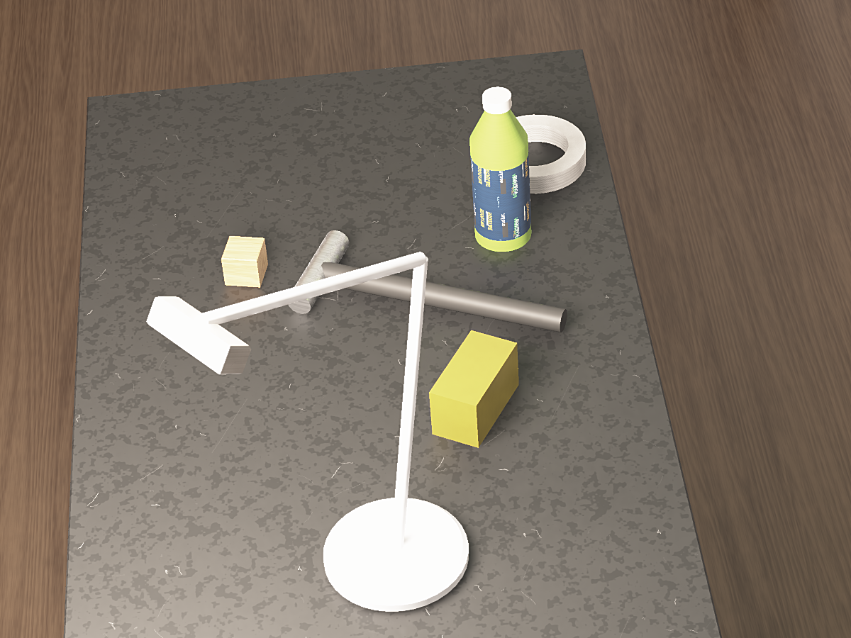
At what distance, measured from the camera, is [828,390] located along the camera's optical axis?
3.15 m

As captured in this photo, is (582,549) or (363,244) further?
(363,244)

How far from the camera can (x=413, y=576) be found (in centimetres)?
211.3

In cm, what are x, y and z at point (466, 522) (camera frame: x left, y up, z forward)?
(-3.9, -19.4, 218.4)

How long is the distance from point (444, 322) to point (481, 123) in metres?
0.21

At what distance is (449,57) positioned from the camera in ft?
12.46

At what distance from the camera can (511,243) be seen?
247.4cm

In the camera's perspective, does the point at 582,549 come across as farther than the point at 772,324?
No

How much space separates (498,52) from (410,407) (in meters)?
1.84

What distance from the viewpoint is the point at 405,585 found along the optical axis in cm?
210.5

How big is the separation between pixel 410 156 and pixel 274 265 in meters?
0.23

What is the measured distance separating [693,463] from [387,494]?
0.94m

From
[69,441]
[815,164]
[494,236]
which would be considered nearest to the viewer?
[494,236]

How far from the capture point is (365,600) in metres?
2.10

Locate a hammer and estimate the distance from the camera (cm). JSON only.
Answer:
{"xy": [434, 291], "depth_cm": 240.1}

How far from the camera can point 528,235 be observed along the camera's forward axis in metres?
2.49

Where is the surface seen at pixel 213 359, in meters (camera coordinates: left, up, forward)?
(0.163, -0.031, 1.768)

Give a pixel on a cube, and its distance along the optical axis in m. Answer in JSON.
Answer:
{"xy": [245, 261], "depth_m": 2.436}

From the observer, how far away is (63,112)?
374.6 centimetres
